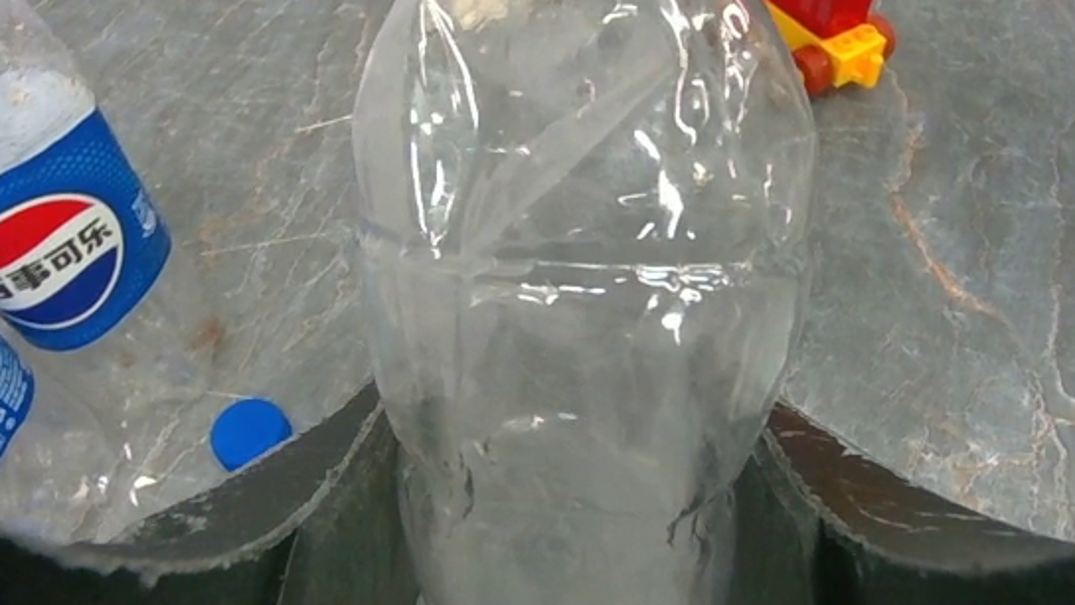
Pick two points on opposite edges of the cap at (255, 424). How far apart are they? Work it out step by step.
Physical size: about 2.9 cm
Edge pixels: (213, 450), (279, 410)
Apparent size = sqrt((279 - 213)^2 + (450 - 410)^2) = 77 px
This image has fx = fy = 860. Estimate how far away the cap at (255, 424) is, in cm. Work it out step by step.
Distance = focal length * physical size / apparent size = 860 * 2.9 / 77 = 32.4 cm
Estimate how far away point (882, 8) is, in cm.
51.9
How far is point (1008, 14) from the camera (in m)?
0.513
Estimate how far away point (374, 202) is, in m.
0.091
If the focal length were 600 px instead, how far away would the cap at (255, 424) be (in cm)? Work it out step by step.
Distance = focal length * physical size / apparent size = 600 * 2.9 / 77 = 22.6 cm
